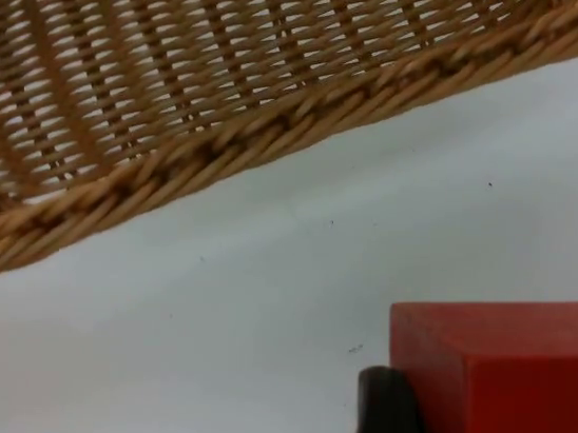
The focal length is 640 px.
1. How far apart, point to point, are the red block @ 522,382 and pixel 365,220?
A. 0.237m B. 0.408m
B
2. What depth does the camera see pixel 362,193 at?
A. 1.078m B. 0.498m C. 5.048m D. 2.333m
B
3. Is the red block @ 522,382 less than 0.046m out from the lens?
A. Yes B. No
B
4. Can you estimate how far pixel 420,271 is from pixel 560,166?
A. 0.626m B. 0.246m C. 0.154m D. 0.392m
C
5. What is the distance between the camera and pixel 365,220?
A. 2.328m B. 1.069m C. 0.491m D. 0.226m
C
